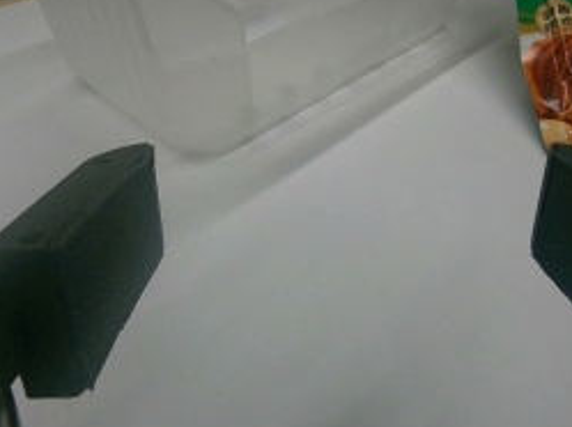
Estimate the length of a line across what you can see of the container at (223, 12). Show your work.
Actual span ≈ 22.6 cm
Edges: (53, 30), (437, 30)
Span in pixels = 437 - 53 = 384 px
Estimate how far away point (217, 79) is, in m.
0.207
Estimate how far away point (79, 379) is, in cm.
7.1
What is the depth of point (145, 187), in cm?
8.8
